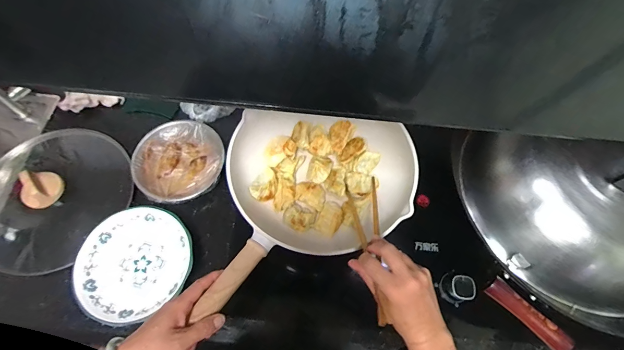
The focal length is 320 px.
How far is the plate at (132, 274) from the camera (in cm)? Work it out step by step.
Edges: (73, 265), (192, 264)
Real size ≈ 21.9 cm
Size in pixels = √((192 − 73)² + (265 − 264)²) = 119 px
Distance from the camera = focal length × real size / size in pixels = 320 × 21.9 / 119 = 58.9 cm
